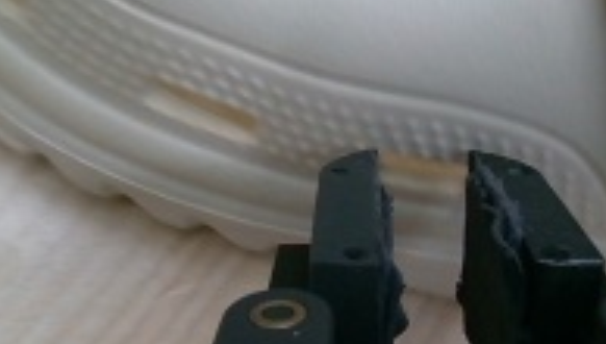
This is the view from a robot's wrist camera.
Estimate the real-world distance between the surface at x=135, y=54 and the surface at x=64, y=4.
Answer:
About 0.012 m apart.
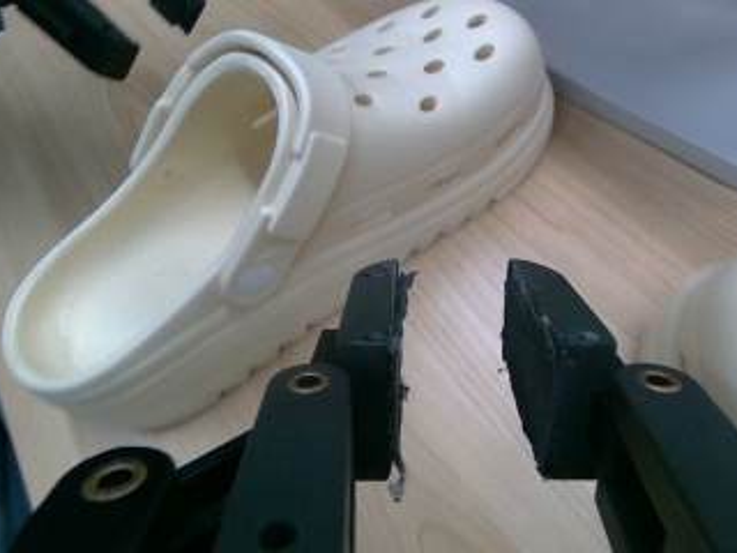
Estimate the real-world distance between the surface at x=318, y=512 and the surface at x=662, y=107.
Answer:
About 0.261 m apart.
